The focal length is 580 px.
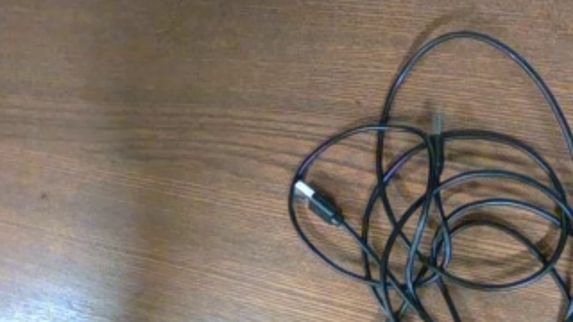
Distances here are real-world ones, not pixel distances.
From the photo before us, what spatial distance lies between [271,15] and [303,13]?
0.072 ft

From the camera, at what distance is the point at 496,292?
0.987 feet

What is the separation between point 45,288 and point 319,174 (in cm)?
21.8

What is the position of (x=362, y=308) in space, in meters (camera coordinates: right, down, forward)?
(0.044, 0.084, 0.331)

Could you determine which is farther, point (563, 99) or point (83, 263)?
point (83, 263)

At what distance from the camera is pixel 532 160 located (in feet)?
0.976

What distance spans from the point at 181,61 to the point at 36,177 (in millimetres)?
141

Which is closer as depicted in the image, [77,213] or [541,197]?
[541,197]

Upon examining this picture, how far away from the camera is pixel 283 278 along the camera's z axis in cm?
35.2

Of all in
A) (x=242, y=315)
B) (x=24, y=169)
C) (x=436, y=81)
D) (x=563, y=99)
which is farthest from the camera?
(x=24, y=169)

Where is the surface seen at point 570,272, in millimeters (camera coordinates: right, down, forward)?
(147, 58, 287)

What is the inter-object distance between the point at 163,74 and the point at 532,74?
0.236 metres

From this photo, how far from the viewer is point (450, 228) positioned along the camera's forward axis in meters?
0.312

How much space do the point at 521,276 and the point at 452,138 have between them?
0.271 feet

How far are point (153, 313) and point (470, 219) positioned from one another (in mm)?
212

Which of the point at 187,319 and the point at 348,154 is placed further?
the point at 187,319

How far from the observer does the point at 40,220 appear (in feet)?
1.419

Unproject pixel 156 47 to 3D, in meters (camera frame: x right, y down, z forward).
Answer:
(-0.086, -0.077, 0.402)

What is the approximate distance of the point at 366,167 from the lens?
33.6 centimetres

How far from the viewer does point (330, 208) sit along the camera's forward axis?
33.7 centimetres

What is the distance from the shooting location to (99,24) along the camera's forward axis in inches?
16.67

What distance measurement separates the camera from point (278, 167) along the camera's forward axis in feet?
1.178

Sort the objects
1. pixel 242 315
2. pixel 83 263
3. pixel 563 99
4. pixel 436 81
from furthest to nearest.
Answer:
1. pixel 83 263
2. pixel 242 315
3. pixel 436 81
4. pixel 563 99
